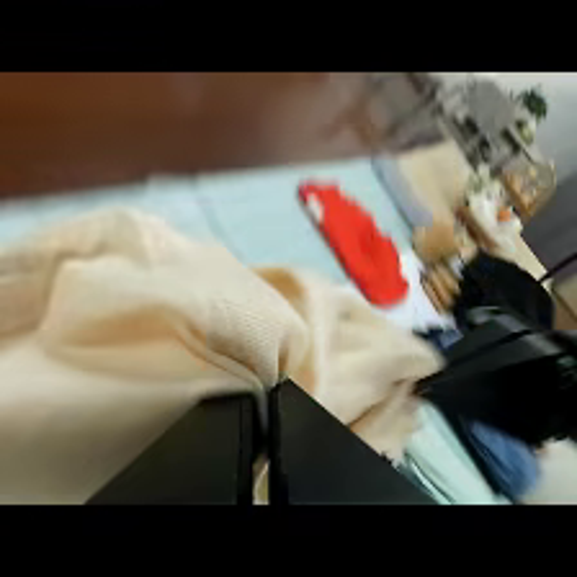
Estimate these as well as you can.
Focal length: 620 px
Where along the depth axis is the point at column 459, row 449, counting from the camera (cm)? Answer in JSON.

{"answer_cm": 118.1}

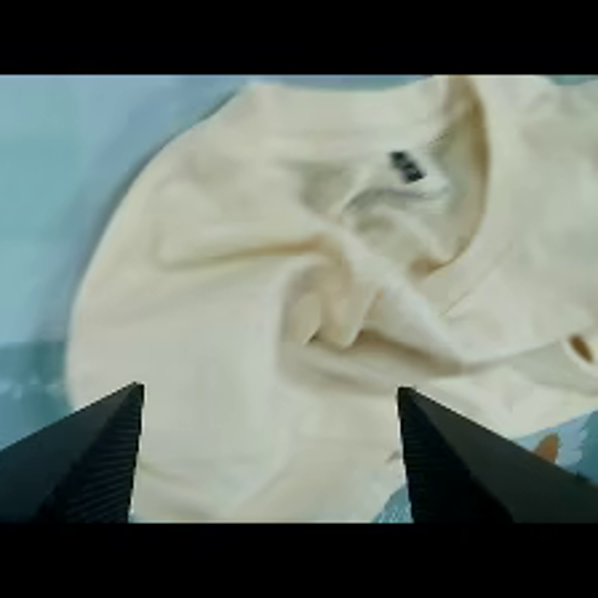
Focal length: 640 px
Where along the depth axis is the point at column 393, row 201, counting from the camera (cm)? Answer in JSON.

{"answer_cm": 32.8}

